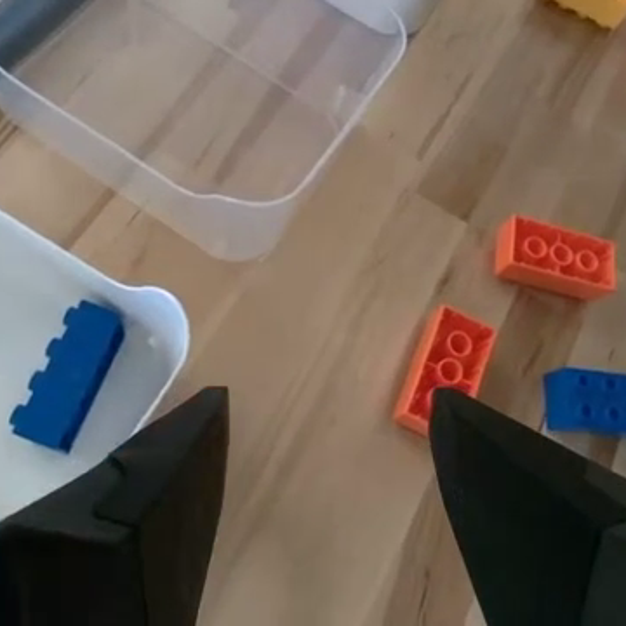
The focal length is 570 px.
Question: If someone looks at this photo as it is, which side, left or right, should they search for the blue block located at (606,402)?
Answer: Right

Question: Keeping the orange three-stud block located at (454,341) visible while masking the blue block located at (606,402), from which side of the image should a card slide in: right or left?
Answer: Right

